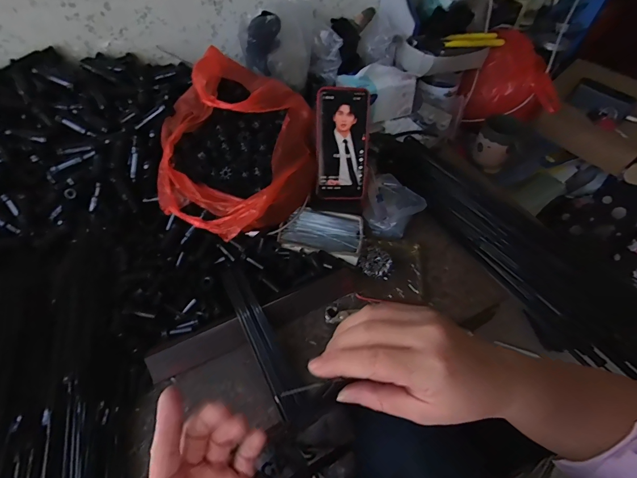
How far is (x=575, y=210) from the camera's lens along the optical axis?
1.184 metres

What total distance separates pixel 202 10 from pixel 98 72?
0.224 meters

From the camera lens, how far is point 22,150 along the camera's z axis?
525mm

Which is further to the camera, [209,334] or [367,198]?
[367,198]

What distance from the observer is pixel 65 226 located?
1.675 feet

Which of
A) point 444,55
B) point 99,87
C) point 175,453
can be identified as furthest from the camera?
point 444,55

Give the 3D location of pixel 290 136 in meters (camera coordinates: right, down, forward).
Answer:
(-0.040, -0.150, 0.534)

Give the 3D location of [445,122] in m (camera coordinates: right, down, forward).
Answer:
(0.276, -0.253, 0.797)

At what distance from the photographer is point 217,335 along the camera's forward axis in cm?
46.0

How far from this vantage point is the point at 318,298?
0.525 m

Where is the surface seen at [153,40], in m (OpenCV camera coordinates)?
(-0.306, -0.367, 0.677)

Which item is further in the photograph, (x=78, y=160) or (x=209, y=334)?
(x=78, y=160)

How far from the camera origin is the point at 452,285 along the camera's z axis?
1.876ft

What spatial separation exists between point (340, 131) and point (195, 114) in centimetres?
21.4

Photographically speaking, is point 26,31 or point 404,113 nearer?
point 26,31

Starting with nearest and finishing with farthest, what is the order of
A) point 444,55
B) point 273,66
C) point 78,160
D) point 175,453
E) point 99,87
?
point 175,453 → point 78,160 → point 99,87 → point 273,66 → point 444,55

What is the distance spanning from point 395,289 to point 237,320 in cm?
23.5

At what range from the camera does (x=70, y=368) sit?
403 millimetres

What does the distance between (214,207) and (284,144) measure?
0.438 ft

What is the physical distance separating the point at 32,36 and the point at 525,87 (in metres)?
0.963

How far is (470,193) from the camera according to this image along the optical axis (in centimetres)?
61.9

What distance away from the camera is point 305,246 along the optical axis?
1.806ft

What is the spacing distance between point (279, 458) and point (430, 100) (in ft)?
3.438
